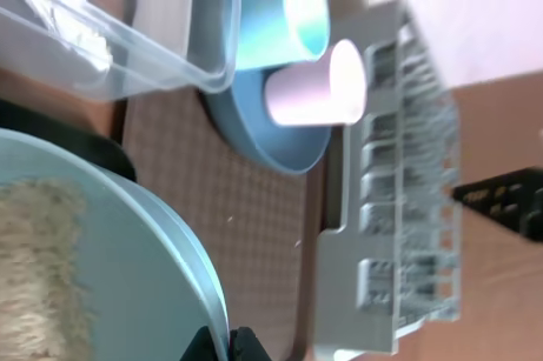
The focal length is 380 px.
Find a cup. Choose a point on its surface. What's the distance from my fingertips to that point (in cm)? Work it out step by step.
Where the fingertips would meet: at (216, 346), depth ≈ 9.5 cm
Cup: at (316, 91), depth ≈ 35.5 cm
Forward = object depth - fingertip depth = 35.5 - 9.5 = 26.0 cm
Right of the fingertips ≈ 9.0 cm
Down from the fingertips ≈ -14.6 cm
Total distance = √(forward² + right² + down²) = √(26.0² + 9.0² + (-14.6)²) = 31.1 cm
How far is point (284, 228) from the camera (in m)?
0.440
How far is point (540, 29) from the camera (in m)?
0.818
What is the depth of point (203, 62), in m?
0.217
